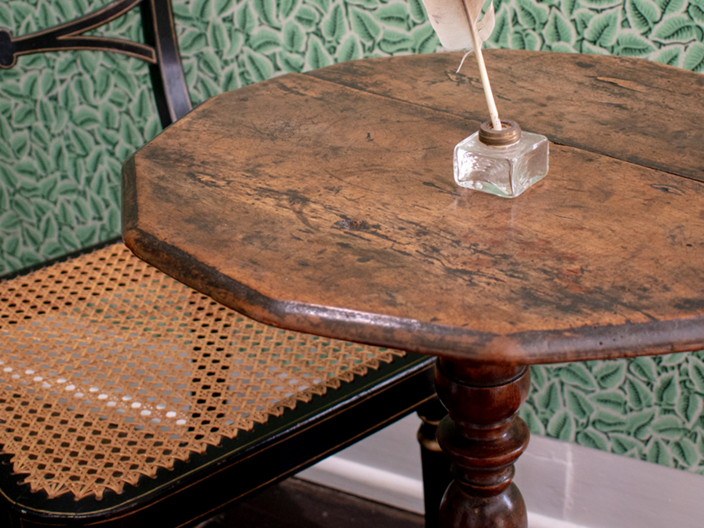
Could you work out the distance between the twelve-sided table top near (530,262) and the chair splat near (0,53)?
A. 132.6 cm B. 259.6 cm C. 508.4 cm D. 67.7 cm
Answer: D
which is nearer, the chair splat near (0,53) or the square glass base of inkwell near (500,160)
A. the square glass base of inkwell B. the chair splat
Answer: A
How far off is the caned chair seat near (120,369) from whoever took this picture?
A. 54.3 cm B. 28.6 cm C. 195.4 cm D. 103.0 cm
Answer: D
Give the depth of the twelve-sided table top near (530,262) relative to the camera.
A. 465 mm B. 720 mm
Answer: B
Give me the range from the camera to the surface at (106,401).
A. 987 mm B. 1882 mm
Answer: A
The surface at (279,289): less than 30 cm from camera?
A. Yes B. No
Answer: B
